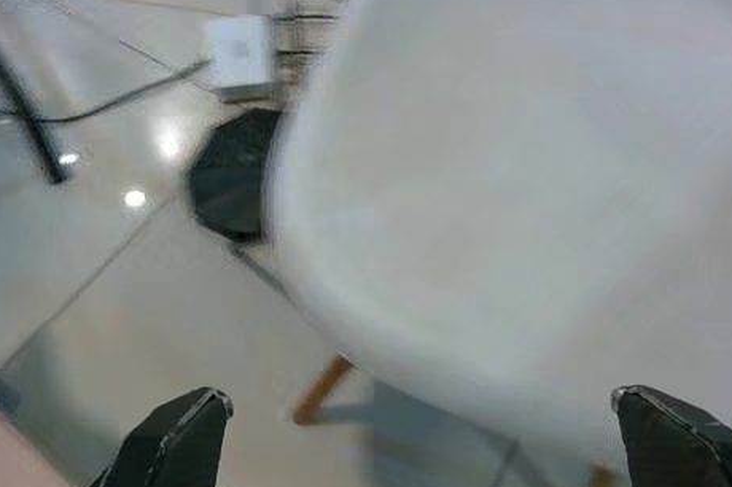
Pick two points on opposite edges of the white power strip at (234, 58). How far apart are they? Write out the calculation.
Physical size ~ 11.1 cm
Endpoints: (210, 61), (273, 55)
Apparent size = sqrt((273 - 210)**2 + (61 - 55)**2) = 63 px
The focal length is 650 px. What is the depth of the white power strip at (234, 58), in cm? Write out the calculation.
Depth = focal length * physical size / apparent size = 650 * 11.1 / 63 = 114.5 cm
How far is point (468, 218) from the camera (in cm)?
51.4
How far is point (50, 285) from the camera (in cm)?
94.2
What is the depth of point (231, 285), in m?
0.96
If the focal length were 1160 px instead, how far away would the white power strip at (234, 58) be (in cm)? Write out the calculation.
Depth = focal length * physical size / apparent size = 1160 * 11.1 / 63 = 204.4 cm
